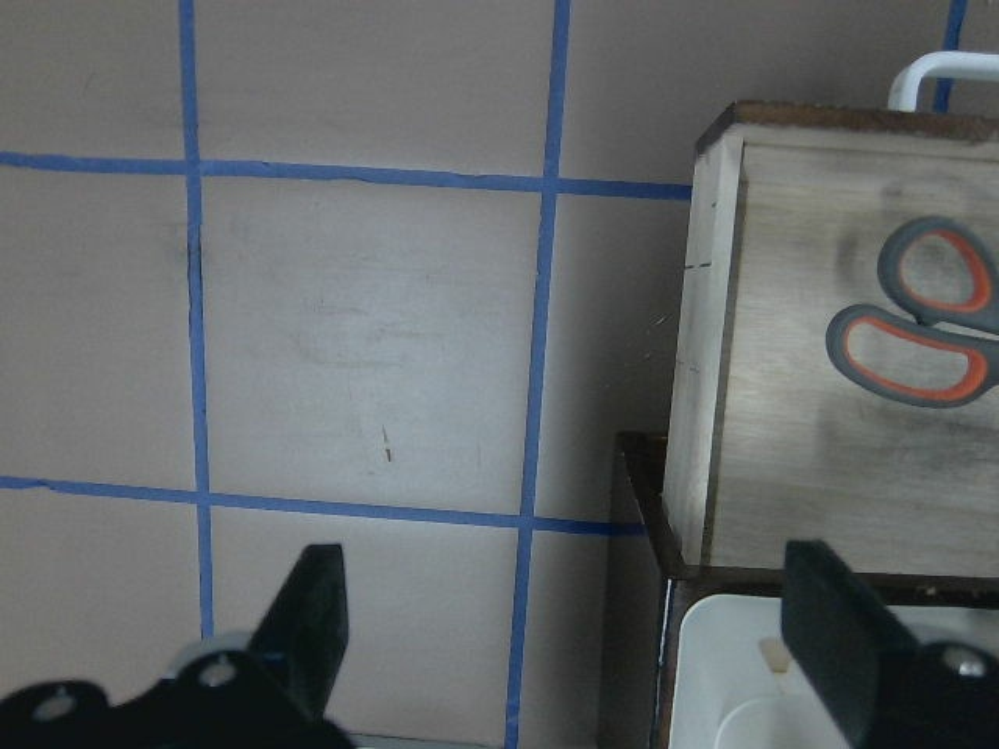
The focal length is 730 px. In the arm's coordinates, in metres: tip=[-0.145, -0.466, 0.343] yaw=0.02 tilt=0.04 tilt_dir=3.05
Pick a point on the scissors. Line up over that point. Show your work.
Scissors: pixel (976, 312)
Spot straight below the gripper: (560, 326)
Offset right in the image ~ 0.206 m
Offset up in the image ~ 0.023 m
Image right, in the arm's axes = (cos(yaw), sin(yaw)) = (cos(0.02), sin(0.02)) = (1.000, 0.020)
Image up, in the arm's axes = (-sin(yaw), cos(yaw)) = (-0.020, 1.000)
Move = offset right * image right + offset up * image up = 0.206 * (1.000, 0.020) + 0.023 * (-0.020, 1.000) = (0.206, 0.027) m
New position = tip + move = (-0.145, -0.466) + (0.206, 0.027) = (0.061, -0.439) m
Distance to move = sqrt(0.206**2 + 0.027**2) = 0.208 m
Lined up before the move (within 0.02 m)? 0.208 >= 0.02, so no
